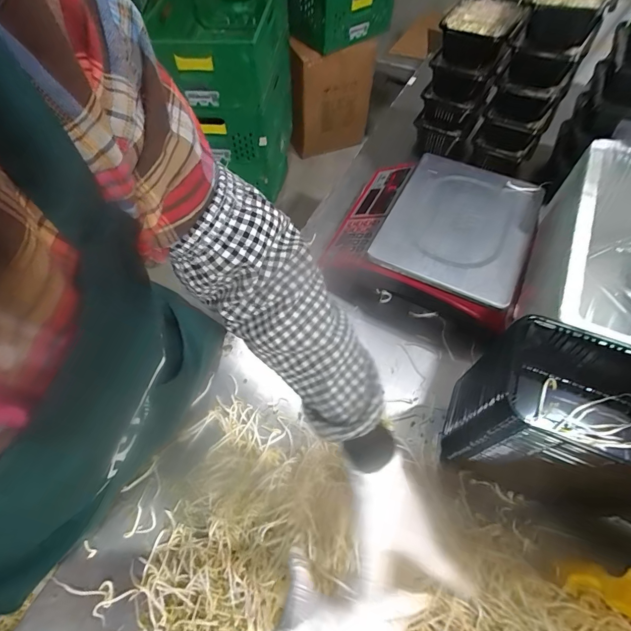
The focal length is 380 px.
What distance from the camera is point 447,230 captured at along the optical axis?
0.638 metres

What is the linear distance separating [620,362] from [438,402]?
0.758ft

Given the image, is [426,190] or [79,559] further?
[426,190]

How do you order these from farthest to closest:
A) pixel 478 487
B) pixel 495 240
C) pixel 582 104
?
pixel 582 104, pixel 495 240, pixel 478 487

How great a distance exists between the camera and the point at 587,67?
1.642 meters

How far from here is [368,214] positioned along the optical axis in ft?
2.361

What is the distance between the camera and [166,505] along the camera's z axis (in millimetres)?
494

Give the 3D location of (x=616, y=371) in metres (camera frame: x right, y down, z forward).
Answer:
(0.322, 0.060, 0.433)

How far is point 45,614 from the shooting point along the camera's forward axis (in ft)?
1.396

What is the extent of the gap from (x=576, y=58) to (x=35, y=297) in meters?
0.839

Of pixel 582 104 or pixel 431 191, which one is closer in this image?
pixel 431 191

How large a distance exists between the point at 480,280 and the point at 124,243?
0.501m

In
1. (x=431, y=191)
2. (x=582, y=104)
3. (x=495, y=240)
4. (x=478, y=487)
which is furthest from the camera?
(x=582, y=104)

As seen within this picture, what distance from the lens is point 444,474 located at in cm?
54.1

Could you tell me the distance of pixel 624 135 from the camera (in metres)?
0.637

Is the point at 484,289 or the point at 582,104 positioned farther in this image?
the point at 582,104

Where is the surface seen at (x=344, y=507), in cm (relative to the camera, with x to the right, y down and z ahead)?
(3.1, 22.0, 43.7)

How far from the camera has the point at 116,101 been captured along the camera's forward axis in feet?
0.615

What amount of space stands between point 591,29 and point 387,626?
0.852m

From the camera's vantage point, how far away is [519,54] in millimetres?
672

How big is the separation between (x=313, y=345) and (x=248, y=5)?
1806 millimetres

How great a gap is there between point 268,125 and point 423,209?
92.3cm

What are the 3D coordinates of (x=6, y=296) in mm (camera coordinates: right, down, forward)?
(-142, -9, 163)
